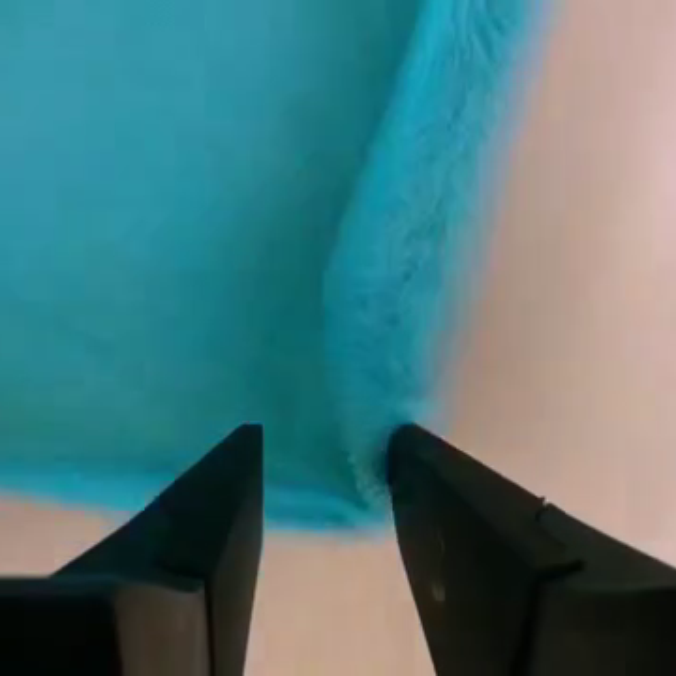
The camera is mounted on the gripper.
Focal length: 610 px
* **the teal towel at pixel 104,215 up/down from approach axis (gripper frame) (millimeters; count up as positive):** 39
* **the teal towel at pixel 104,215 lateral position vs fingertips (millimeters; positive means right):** -41
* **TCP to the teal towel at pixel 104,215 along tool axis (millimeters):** 19
